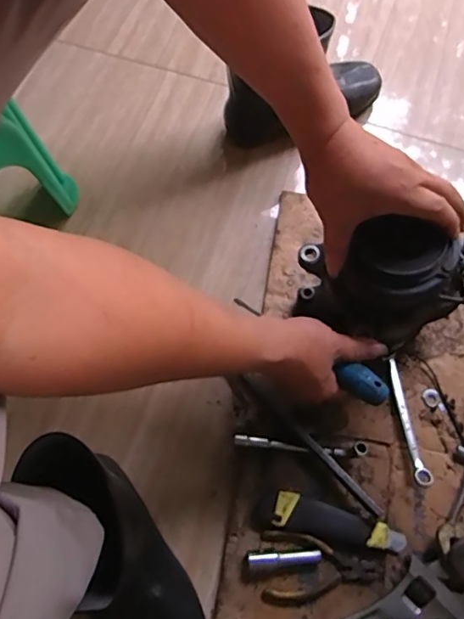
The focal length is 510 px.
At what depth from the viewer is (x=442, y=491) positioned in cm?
58.1

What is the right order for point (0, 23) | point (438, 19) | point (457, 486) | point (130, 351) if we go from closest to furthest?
point (130, 351) < point (0, 23) < point (457, 486) < point (438, 19)

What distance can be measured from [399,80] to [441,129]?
0.114 metres

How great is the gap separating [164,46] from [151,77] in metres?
0.070

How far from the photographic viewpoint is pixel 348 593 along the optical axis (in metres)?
0.535

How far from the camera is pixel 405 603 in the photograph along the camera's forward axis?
52.4 centimetres

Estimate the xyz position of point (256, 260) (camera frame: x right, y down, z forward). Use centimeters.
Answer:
(3.3, -6.6, 68.6)

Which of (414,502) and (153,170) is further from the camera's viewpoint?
(153,170)

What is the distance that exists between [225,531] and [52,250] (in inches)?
16.07

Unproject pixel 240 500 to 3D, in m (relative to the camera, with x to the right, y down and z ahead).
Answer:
(0.009, 0.213, 0.566)

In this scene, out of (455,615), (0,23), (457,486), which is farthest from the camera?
(457,486)

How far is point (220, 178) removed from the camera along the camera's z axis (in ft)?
2.426

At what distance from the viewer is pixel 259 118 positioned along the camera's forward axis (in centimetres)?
73.5

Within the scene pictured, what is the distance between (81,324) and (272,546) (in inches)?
15.13

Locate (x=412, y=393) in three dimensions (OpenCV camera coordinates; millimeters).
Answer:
(220, 102, 621)

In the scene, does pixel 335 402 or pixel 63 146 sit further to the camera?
pixel 63 146

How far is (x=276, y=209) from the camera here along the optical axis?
0.718 metres

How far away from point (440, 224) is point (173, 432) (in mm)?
369

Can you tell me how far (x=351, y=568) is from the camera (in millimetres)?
536

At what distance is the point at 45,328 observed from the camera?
0.853ft

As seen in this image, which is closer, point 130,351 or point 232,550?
point 130,351

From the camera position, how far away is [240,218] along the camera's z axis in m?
0.711

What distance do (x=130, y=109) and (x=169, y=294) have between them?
55.8cm
